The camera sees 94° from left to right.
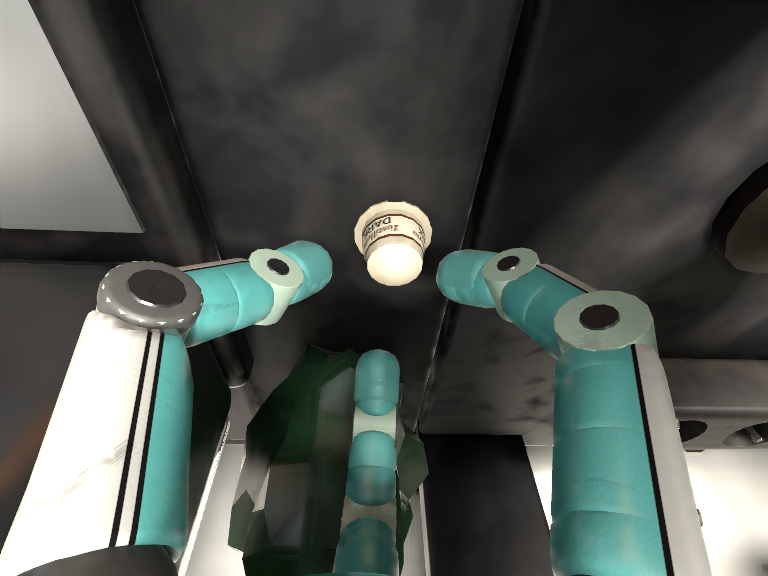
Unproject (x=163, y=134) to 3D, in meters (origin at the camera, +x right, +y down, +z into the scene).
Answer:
(-0.075, -0.052, 0.122)

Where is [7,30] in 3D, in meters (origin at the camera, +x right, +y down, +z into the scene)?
(-0.097, -0.066, 0.093)

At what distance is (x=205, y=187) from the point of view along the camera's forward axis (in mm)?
153

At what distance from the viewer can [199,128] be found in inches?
5.37

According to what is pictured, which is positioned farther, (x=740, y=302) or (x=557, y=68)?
(x=740, y=302)

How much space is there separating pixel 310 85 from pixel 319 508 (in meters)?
0.167

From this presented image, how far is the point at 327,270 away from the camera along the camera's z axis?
0.120m

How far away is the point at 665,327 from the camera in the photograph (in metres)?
0.224

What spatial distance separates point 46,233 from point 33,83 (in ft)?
0.199

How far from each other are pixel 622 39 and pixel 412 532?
1.189 ft

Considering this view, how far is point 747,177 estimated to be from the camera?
0.154 m

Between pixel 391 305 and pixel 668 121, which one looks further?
pixel 391 305

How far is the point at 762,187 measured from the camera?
148 millimetres

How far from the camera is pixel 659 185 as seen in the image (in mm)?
156

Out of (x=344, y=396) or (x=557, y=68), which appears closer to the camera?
(x=557, y=68)

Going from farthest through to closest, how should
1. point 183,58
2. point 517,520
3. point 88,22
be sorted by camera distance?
point 517,520, point 183,58, point 88,22

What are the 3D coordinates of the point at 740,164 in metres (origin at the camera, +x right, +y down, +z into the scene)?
(0.149, -0.051, 0.150)

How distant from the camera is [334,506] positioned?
6.09 inches

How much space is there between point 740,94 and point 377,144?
0.134 metres

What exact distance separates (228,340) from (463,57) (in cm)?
16.7

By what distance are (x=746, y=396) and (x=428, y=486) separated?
0.729 feet

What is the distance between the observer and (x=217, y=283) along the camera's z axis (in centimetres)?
8.3

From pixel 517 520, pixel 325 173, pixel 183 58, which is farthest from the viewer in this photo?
pixel 517 520
